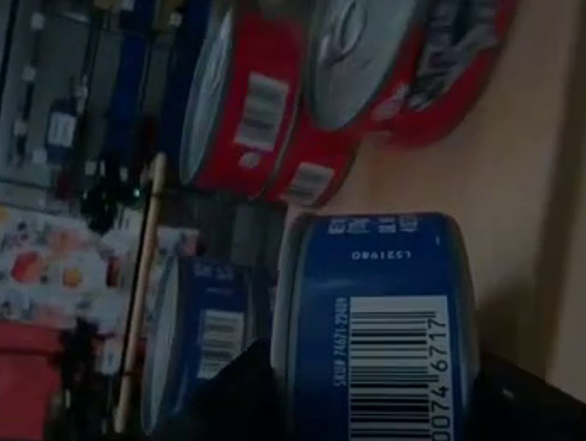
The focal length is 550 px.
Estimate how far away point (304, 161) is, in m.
0.24
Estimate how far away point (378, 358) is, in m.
0.09
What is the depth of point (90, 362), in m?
2.40
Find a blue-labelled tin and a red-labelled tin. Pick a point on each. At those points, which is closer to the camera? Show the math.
Blue-labelled tin: at (375, 345), depth ≈ 8.8 cm
Red-labelled tin: at (473, 11), depth ≈ 15.4 cm
Comparison: 8.8 < 15.4
Closer to the camera: blue-labelled tin
